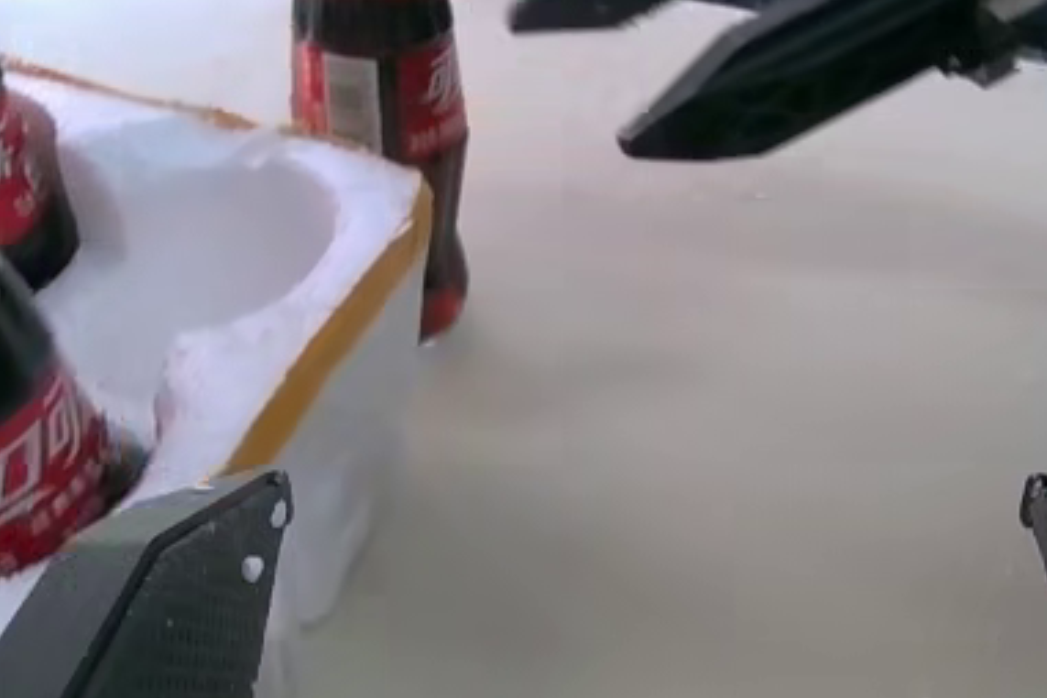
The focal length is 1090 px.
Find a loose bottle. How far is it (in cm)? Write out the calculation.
Location: (366, 39)
Endpoints: (292, 50), (454, 50)
Size in the image = 454 - 292 = 162 px
Physical size: about 4.8 cm
Distance from the camera = focal length * physical size / size in the image = 1090 * 4.8 / 162 = 32.3 cm
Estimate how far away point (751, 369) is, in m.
0.381
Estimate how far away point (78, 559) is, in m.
0.076
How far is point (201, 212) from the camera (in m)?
0.279
